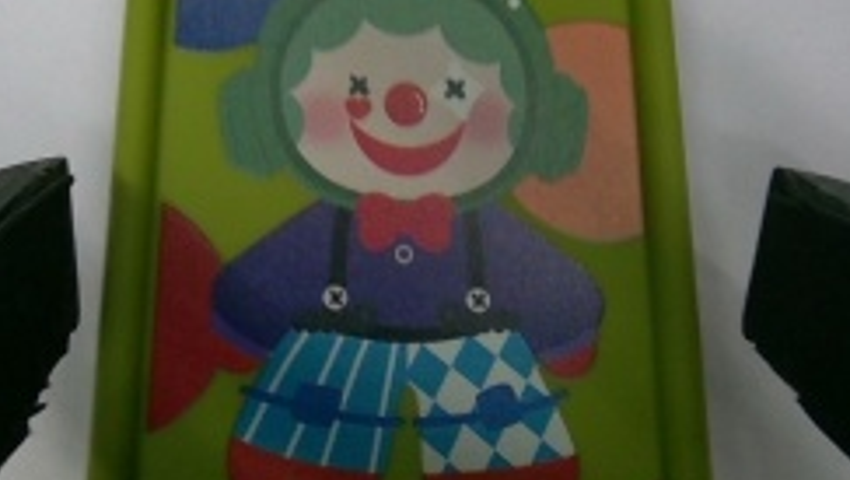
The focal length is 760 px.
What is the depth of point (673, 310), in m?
0.096
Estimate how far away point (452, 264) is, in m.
0.097
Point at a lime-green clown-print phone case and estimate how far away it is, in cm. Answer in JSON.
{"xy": [400, 369], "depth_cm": 9.4}
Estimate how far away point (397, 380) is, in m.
0.094
